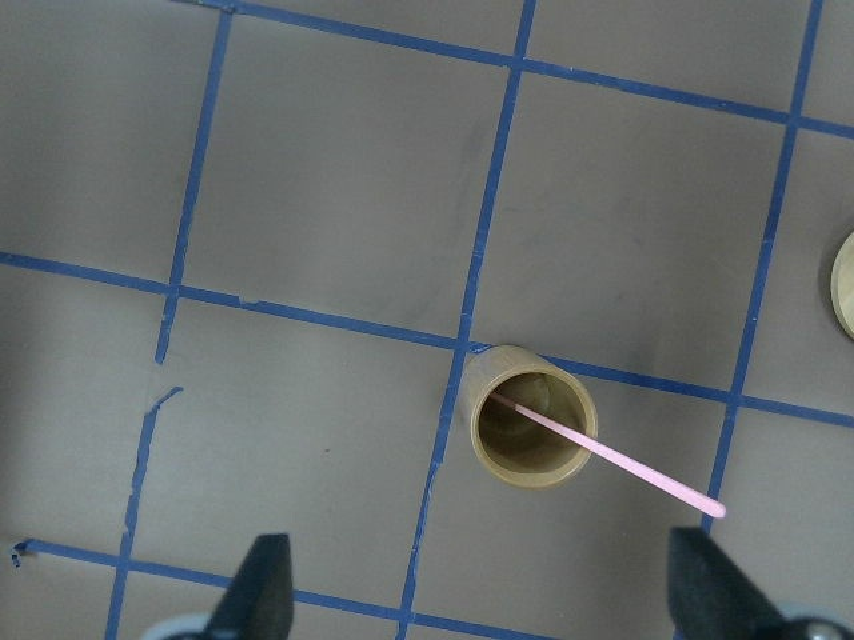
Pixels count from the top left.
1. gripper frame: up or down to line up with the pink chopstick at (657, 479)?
Down
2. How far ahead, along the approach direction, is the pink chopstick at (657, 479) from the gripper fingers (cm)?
18.4 cm
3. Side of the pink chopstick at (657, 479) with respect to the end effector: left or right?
Right
